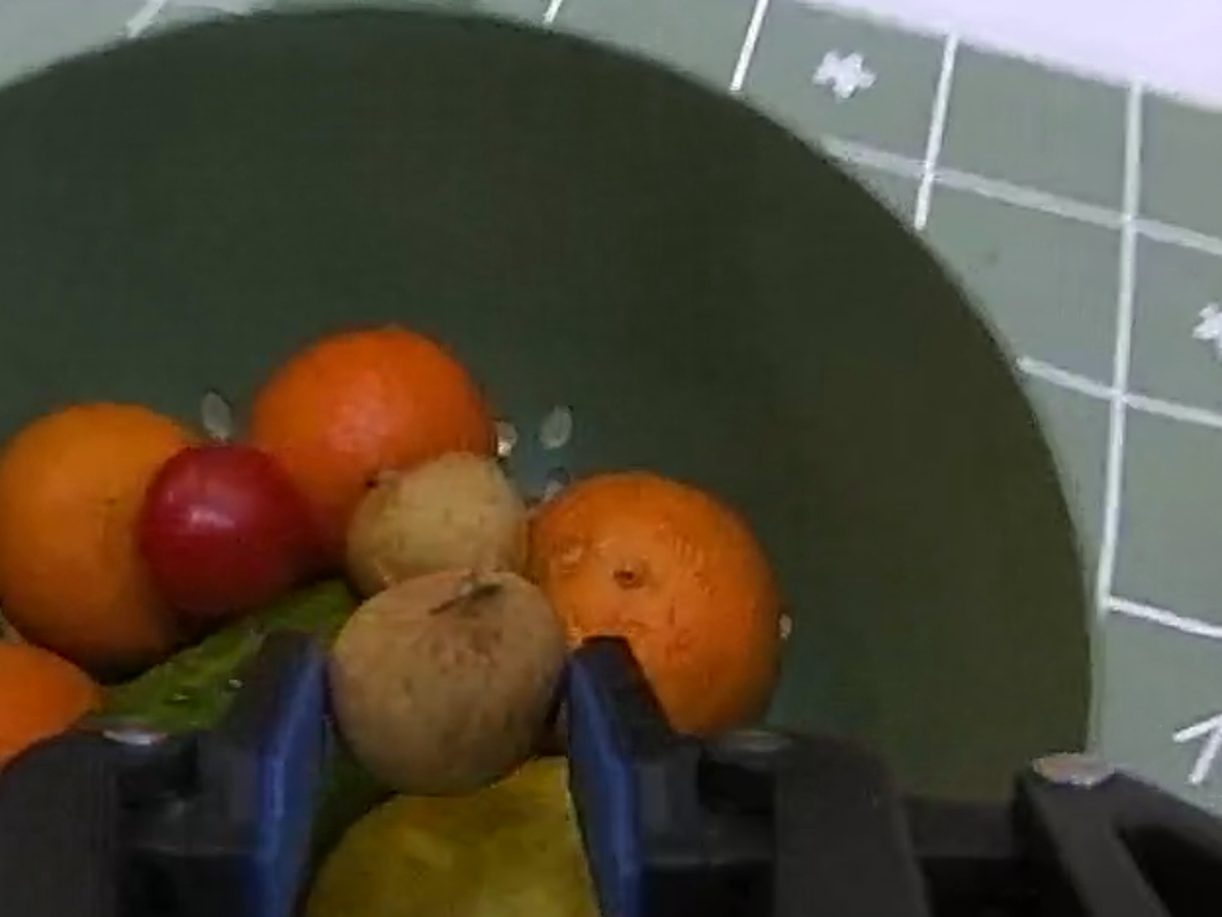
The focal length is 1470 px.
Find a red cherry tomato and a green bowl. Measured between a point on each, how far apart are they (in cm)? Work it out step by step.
Red cherry tomato: pixel (228, 528), depth ≈ 21.0 cm
Green bowl: pixel (651, 271), depth ≈ 23.7 cm
Offset across the image ≈ 7.5 cm
Depth offset = 23.7 - 21.0 = 2.7 cm
Distance = √(offset across the image² + depth offset²) = √(7.5² + 2.7²) = 8.0 cm
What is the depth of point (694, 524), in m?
0.221
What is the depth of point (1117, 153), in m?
0.316
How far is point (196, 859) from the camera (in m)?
0.092
